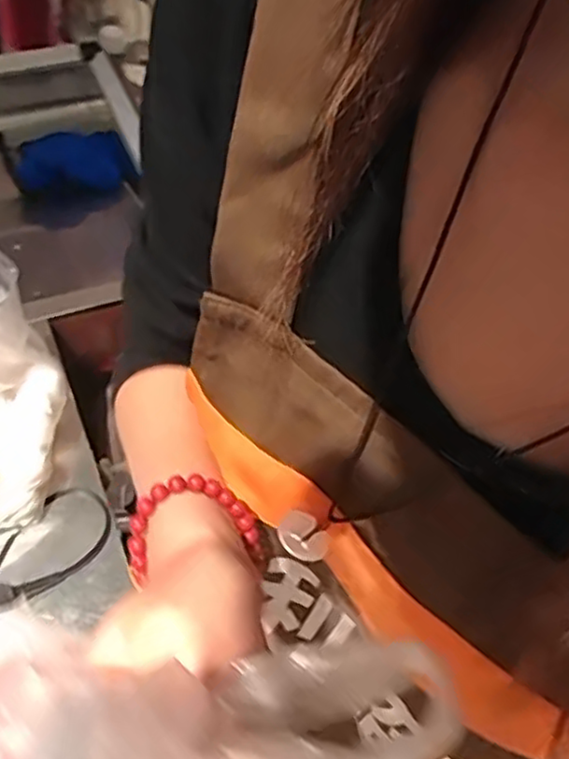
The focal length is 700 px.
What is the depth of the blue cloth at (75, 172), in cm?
117.4
